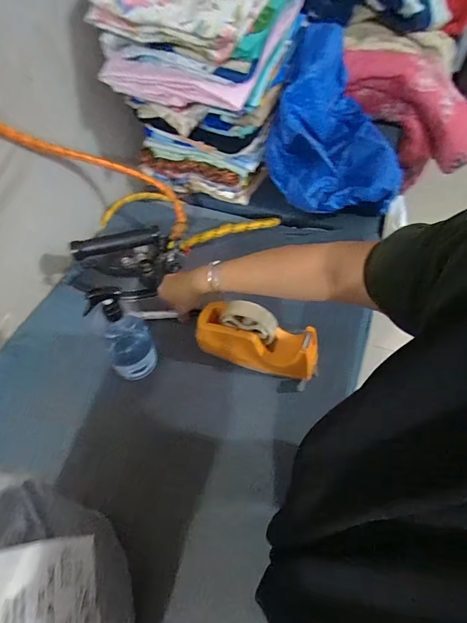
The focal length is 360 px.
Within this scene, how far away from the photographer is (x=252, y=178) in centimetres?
83.8

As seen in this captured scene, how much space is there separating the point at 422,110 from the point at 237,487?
107.2 cm

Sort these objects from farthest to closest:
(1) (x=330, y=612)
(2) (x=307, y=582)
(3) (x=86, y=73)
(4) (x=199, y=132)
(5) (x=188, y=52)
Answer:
(4) (x=199, y=132)
(3) (x=86, y=73)
(5) (x=188, y=52)
(2) (x=307, y=582)
(1) (x=330, y=612)

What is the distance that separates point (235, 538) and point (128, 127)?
79.2 centimetres

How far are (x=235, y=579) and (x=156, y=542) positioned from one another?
11.0 cm

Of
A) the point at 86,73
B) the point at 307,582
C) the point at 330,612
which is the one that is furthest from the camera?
the point at 86,73

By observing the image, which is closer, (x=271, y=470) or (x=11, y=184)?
(x=271, y=470)

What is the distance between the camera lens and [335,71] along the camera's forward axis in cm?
85.8

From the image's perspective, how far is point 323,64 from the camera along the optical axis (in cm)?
80.0

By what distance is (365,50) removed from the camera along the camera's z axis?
0.982 metres

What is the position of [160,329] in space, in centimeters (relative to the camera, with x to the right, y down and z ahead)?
(-13.4, 3.3, 66.2)

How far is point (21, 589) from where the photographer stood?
0.193m

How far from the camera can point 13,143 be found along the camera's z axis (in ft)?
1.796

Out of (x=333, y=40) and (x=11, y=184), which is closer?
(x=11, y=184)

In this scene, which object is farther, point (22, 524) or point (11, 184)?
point (11, 184)

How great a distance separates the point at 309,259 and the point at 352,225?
43.7cm

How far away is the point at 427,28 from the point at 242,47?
836 millimetres

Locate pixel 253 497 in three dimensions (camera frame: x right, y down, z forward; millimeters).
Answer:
(29, 260, 504)

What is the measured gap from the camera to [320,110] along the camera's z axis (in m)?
0.861

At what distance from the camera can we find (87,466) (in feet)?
1.708

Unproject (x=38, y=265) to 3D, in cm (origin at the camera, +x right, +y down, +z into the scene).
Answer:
(-36.5, -8.7, 67.7)

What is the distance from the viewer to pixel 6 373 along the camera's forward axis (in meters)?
0.646

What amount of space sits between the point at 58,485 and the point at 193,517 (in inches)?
7.51
